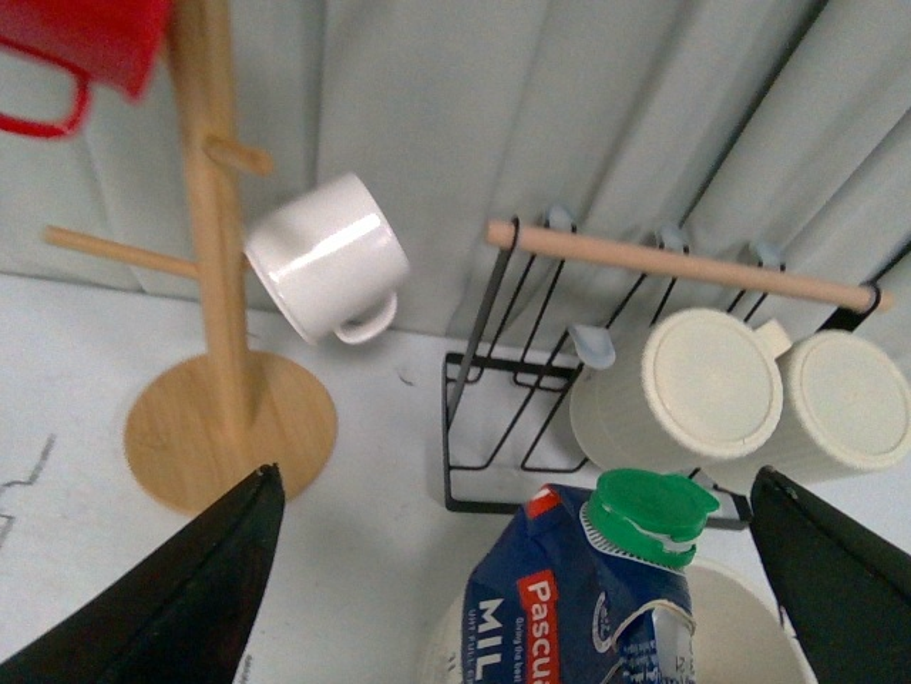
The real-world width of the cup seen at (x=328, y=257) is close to 0.07 metres.
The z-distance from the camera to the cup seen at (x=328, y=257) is 0.27 metres.
